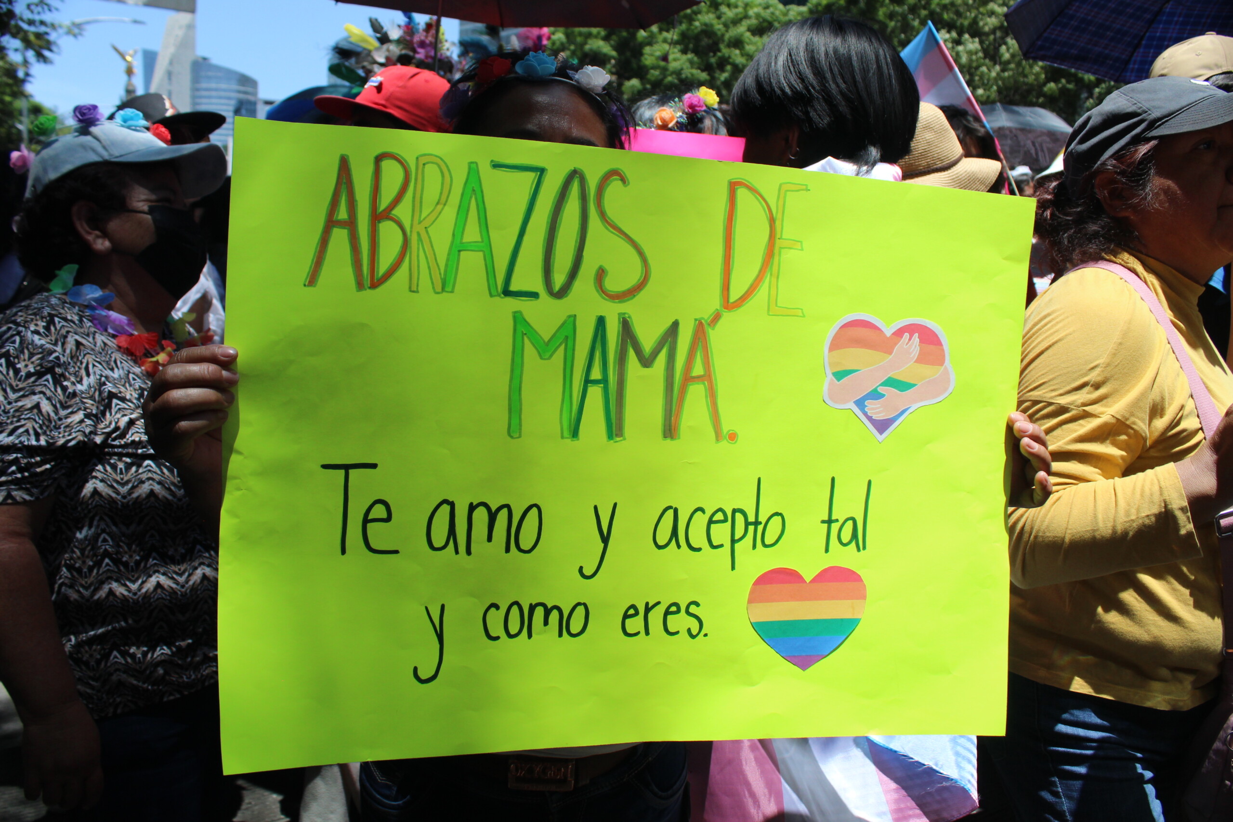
[request] Tell me the distance from the viewpoint to the straw hat seen at (945, 157). (in mm) Return JSON.
[reply] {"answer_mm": 1518}
[request] Tell me the distance from the viewpoint to the yellow sleeve seen at (1097, 439). (in mm) Return JSON.
[reply] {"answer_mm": 1003}
[request] Ranking pixel (1106, 694) and the gray baseball cap seen at (127, 149) by distance from the camera, which comes out farther? Return JSON.
[reply] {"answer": "gray baseball cap seen at (127, 149)"}
[request] distance from camera to the flower headband seen at (523, 69)? (in mm) Return JSON.
[reply] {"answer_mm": 1078}
